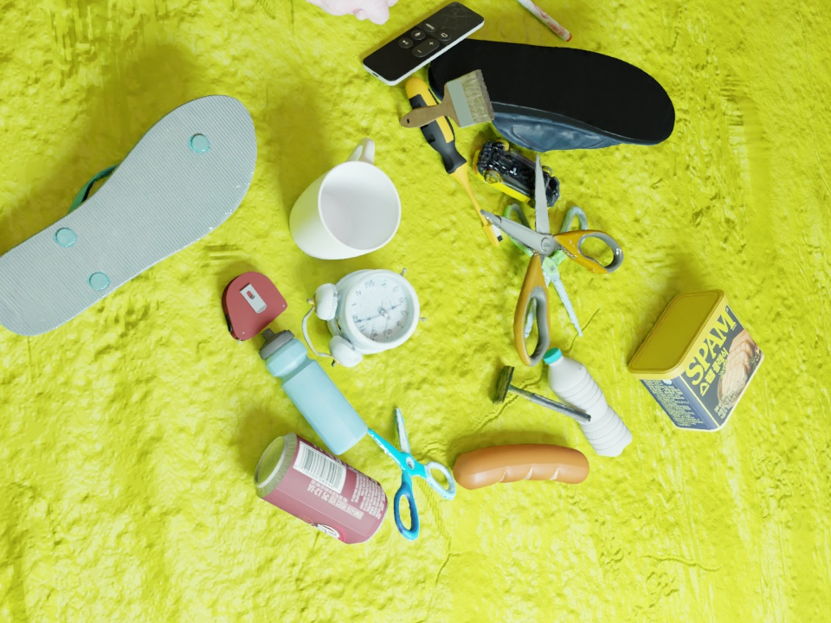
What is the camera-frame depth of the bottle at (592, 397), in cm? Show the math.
Edges: (548, 349), (620, 453)
Real size across the line of sight ≈ 13.8 cm
Size in pixels = √((620 - 548)² + (453 - 349)²) = 126 px
Focal length ≈ 790 px
Depth = focal length × real size / size in pixels = 790 × 13.8 / 126 = 86.5 cm
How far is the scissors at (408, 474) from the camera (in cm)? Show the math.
Edges: (394, 411), (456, 488)
Real size across the line of sight ≈ 9.3 cm
Size in pixels = √((456 - 394)² + (488 - 411)²) = 99 px
Depth = focal length × real size / size in pixels = 790 × 9.3 / 99 = 74.2 cm
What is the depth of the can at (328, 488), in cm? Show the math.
Edges: (261, 456), (381, 523)
Real size across the line of sight ≈ 12.4 cm
Size in pixels = √((381 - 261)² + (523 - 456)²) = 137 px
Depth = focal length × real size / size in pixels = 790 × 12.4 / 137 = 71.5 cm
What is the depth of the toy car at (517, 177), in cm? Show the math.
Edges: (476, 152), (558, 199)
Real size across the line of sight ≈ 10.2 cm
Size in pixels = √((558 - 476)² + (199 - 152)²) = 95 px
Depth = focal length × real size / size in pixels = 790 × 10.2 / 95 = 84.8 cm
